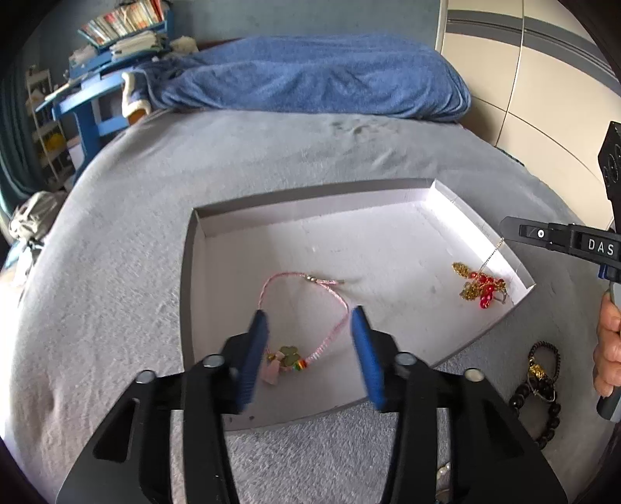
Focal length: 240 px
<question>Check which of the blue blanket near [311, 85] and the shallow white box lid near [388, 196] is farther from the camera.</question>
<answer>the blue blanket</answer>
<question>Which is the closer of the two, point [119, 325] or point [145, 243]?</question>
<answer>point [119, 325]</answer>
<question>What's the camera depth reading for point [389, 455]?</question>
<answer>103 mm</answer>
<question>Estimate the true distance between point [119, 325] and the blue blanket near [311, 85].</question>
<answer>854 mm</answer>
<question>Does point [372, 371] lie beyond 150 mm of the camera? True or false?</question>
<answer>false</answer>
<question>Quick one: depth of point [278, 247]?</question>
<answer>221 mm</answer>
